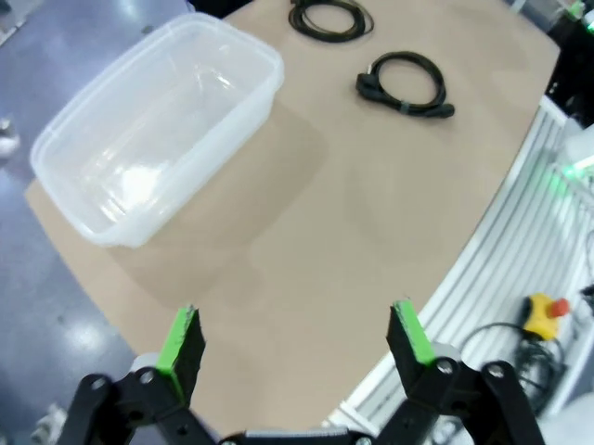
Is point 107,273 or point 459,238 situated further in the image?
point 459,238

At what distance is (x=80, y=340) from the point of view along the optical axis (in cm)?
120.3

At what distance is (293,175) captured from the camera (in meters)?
0.48

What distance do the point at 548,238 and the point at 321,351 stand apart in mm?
619

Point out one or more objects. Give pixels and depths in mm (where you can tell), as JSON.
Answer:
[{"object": "bin", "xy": [158, 121], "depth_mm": 481}, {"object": "plug cable", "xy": [408, 83]}, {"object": "table", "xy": [306, 213], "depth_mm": 462}]

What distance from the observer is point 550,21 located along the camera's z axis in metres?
2.23

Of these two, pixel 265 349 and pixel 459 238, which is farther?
pixel 459 238

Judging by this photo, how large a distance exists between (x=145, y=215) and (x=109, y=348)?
3.841 feet

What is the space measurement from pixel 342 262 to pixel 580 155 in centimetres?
76.8

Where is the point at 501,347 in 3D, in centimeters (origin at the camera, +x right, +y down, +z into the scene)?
(41.8, 24.3, 56.3)

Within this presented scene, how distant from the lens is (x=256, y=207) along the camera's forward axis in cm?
46.1

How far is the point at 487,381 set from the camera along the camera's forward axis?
0.272ft

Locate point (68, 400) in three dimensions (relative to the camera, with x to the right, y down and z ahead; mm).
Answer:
(-1026, 782, 1121)

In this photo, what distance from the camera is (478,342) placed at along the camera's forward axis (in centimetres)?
56.5

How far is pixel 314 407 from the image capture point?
1.291 feet

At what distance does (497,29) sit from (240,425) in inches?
38.69

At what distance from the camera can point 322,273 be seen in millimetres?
441

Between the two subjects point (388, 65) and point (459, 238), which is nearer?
point (459, 238)
